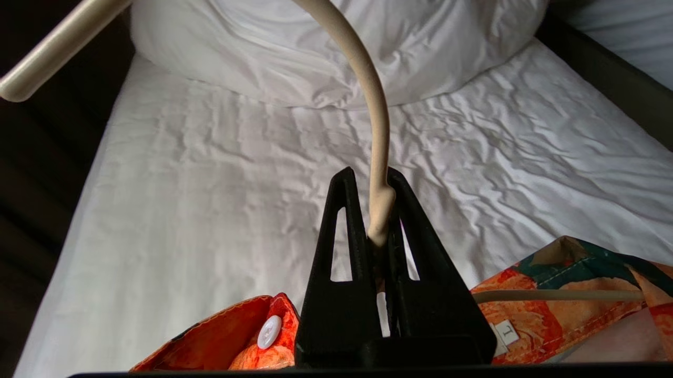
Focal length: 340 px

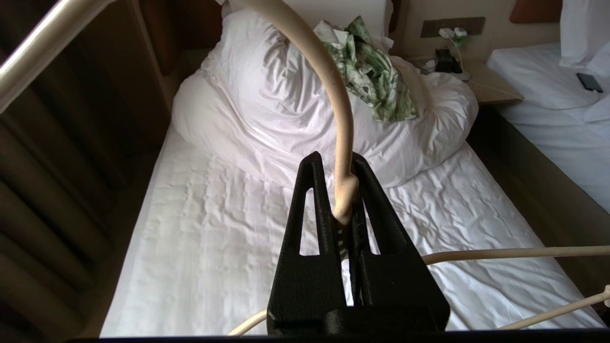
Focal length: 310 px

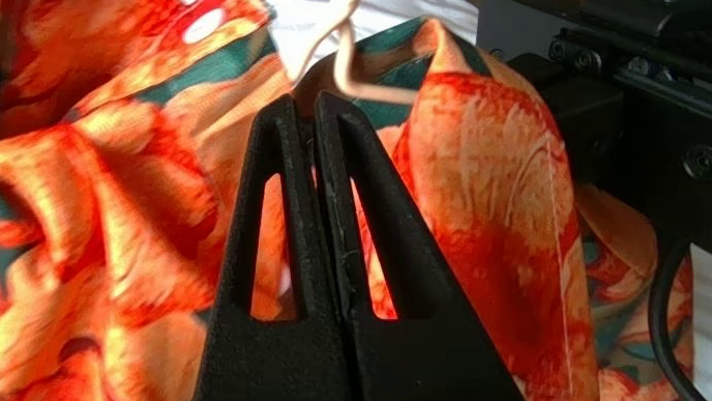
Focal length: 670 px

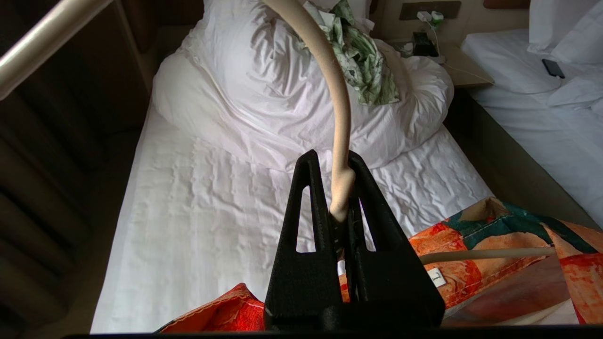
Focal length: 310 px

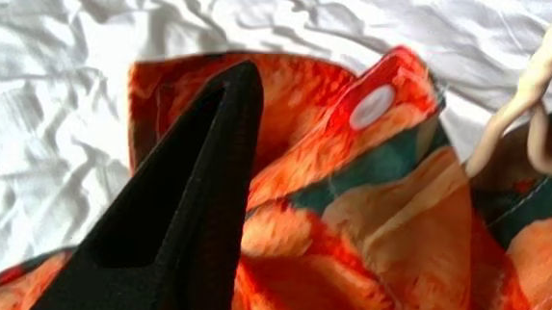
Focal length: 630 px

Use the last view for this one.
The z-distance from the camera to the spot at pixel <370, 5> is 642 mm.
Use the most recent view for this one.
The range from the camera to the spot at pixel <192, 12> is 682 mm.
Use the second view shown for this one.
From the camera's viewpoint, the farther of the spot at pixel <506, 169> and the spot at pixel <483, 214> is the spot at pixel <506, 169>.
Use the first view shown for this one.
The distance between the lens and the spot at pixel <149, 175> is 700 mm.
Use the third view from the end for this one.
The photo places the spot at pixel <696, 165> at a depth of 201 mm.
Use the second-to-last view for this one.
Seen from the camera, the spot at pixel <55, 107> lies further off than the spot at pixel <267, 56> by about 610 mm.
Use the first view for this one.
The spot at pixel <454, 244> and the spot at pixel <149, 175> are 610 mm apart.
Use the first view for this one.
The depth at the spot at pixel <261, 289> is 528 mm.
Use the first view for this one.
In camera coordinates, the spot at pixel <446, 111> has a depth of 768 mm.
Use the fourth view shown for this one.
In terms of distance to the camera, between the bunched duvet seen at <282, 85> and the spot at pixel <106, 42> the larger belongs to the spot at pixel <106, 42>.
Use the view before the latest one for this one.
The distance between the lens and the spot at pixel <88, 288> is 1359 mm.
